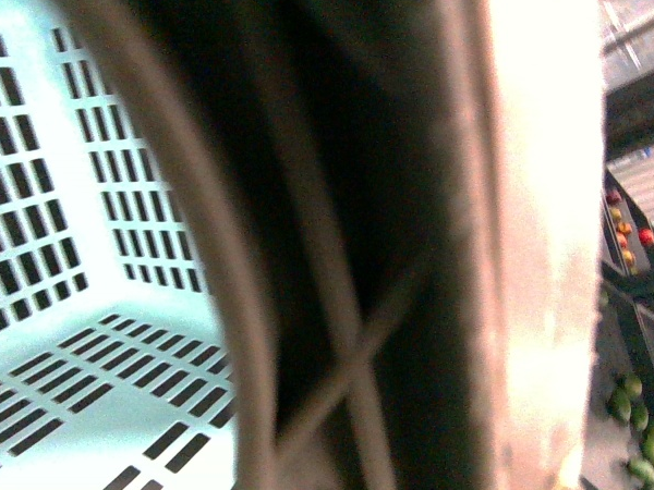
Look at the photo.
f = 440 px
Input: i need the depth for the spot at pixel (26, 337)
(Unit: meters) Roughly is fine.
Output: It's 0.27 meters away.
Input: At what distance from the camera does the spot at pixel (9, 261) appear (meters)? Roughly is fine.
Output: Approximately 0.27 meters.
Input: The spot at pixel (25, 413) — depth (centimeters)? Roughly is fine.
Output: Its depth is about 23 centimeters.
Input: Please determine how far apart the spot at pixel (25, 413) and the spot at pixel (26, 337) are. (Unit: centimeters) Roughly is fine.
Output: roughly 6 centimeters
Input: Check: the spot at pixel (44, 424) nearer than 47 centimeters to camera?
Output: yes
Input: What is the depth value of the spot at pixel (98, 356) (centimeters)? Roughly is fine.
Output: 27 centimeters, roughly.
